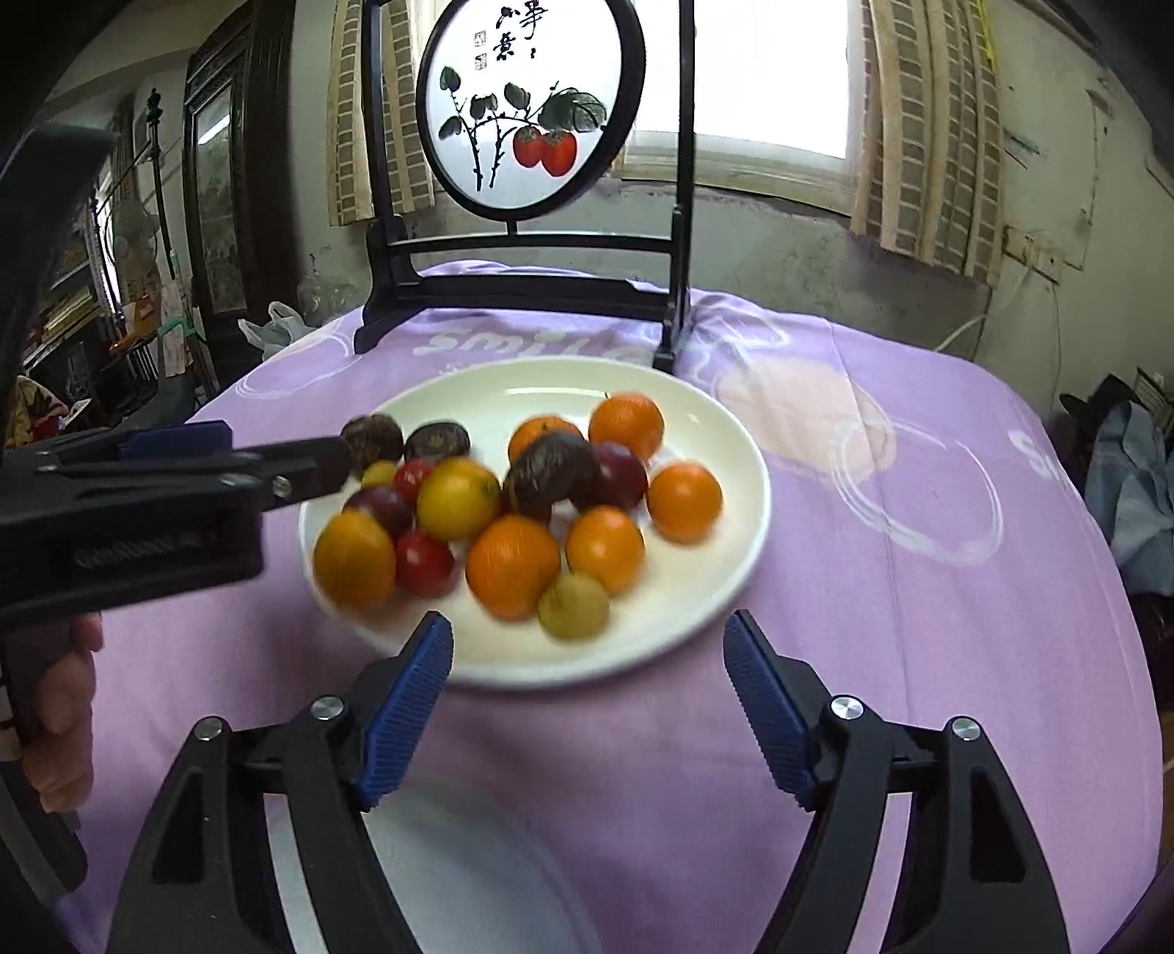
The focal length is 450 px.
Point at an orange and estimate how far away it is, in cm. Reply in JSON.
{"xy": [515, 558], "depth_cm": 17.7}
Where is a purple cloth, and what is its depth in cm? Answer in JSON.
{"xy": [939, 571], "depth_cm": 20.5}
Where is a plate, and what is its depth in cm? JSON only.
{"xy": [687, 584], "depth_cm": 20.1}
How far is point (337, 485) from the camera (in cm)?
12.8
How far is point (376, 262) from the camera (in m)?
0.432
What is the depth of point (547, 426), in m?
0.249
